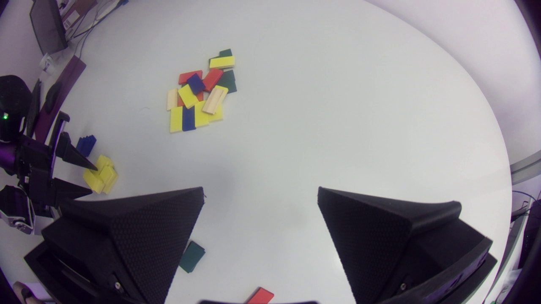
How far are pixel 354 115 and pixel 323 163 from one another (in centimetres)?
9.1

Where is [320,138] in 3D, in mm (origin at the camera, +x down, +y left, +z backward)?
(-5, -78, -255)

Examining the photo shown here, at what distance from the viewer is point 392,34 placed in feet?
1.077

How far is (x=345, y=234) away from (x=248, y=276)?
18.5 cm

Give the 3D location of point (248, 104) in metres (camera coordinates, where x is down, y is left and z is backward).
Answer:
(-0.055, 0.021, -0.279)

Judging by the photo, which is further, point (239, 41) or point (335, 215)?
point (239, 41)

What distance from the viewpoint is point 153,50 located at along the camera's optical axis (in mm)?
344

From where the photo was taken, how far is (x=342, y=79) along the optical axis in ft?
0.938

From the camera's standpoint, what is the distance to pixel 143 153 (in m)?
0.264

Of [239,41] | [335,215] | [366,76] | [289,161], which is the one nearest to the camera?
[335,215]

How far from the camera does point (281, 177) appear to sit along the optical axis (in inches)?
9.52

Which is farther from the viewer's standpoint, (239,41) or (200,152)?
(239,41)

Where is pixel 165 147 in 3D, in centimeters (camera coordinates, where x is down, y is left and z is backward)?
(0.7, 14.6, -26.5)

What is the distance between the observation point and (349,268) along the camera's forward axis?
0.072 metres

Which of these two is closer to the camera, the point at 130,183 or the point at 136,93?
the point at 130,183

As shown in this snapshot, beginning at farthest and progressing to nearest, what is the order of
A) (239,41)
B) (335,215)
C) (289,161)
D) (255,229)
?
(239,41) → (289,161) → (255,229) → (335,215)

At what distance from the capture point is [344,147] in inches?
9.82

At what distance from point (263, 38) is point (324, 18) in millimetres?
156

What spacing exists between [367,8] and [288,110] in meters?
0.405

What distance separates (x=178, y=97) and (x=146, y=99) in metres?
0.075

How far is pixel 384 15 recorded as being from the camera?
0.356 metres

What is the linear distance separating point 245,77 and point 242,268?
27.9 centimetres

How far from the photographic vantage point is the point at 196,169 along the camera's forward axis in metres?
0.251
